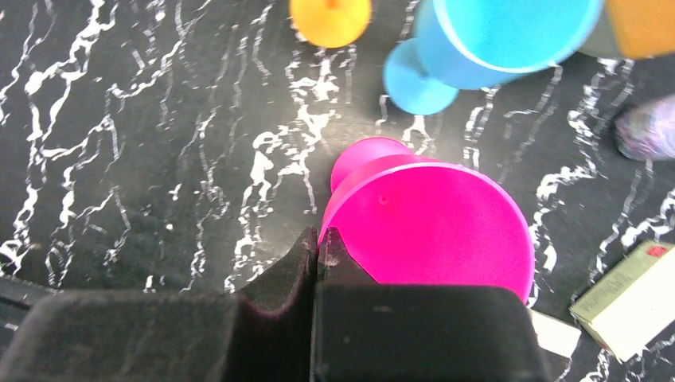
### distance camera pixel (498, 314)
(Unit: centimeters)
Approximately 3.2 cm.

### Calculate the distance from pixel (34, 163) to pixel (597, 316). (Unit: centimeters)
~55.8 cm

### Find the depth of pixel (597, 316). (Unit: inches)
The camera is 13.0 in from pixel (597, 316).

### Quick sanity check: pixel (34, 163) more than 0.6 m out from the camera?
no

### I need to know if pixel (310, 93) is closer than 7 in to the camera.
no

